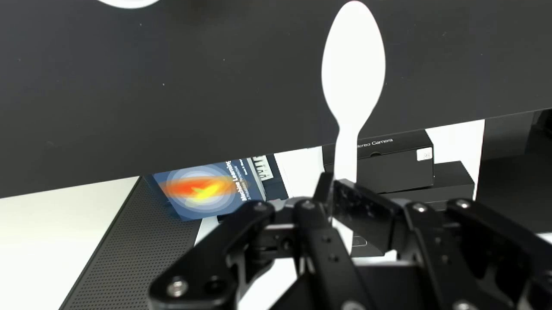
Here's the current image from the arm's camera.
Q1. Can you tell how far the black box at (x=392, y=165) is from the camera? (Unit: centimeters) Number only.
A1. 61.0

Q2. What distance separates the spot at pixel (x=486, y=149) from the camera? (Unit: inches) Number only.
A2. 30.4

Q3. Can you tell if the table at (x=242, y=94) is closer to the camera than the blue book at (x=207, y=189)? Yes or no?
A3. yes

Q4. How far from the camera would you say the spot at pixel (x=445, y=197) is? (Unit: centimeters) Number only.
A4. 63.7

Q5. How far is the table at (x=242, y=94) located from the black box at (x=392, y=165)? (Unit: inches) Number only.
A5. 14.1

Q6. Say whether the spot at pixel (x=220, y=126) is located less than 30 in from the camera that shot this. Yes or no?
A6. yes

